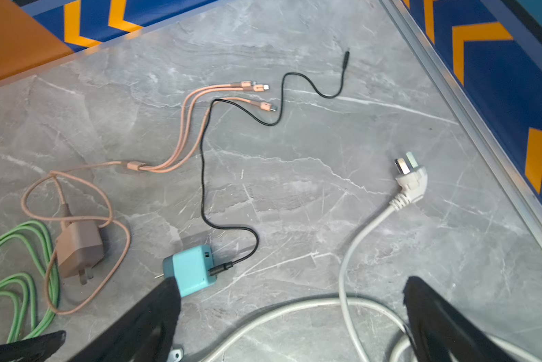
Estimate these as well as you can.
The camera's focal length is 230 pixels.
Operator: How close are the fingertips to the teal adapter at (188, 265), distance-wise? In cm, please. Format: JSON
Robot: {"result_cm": 19.3}
